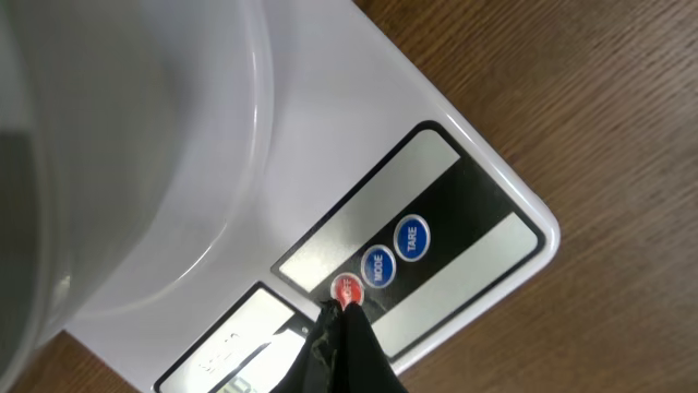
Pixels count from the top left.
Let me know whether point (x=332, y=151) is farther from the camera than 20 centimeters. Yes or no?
no
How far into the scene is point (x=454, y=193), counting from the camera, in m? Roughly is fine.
around 0.10 meters
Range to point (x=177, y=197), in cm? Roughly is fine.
around 9 centimeters
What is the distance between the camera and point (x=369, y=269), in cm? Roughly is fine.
around 11 centimeters
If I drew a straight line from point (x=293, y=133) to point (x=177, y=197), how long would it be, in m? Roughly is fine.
around 0.04 meters
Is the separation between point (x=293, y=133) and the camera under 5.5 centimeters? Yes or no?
no
